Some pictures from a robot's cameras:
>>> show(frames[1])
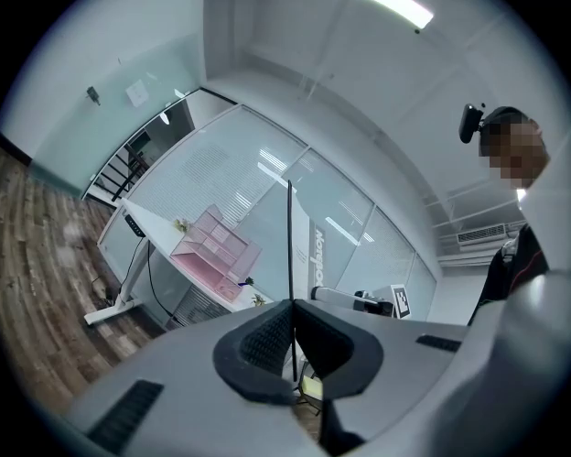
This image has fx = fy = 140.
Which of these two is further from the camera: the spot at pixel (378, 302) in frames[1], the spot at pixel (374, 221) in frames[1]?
spot at pixel (374, 221) in frames[1]
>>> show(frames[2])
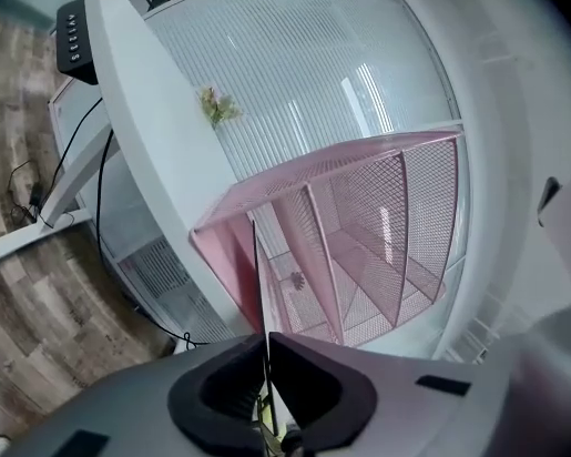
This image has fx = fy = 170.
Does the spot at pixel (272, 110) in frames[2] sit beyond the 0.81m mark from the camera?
no
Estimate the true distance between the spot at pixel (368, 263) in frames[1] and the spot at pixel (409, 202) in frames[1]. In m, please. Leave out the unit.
1.41
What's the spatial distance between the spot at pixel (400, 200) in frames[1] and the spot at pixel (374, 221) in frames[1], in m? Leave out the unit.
0.78
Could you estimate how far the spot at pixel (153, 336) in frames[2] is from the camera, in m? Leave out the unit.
0.61
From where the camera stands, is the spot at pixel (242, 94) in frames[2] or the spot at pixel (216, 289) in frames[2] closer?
spot at pixel (216, 289) in frames[2]
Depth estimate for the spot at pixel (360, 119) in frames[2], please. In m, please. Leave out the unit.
0.69
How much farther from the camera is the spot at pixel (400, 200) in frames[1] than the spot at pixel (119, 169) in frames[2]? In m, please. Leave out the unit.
1.19
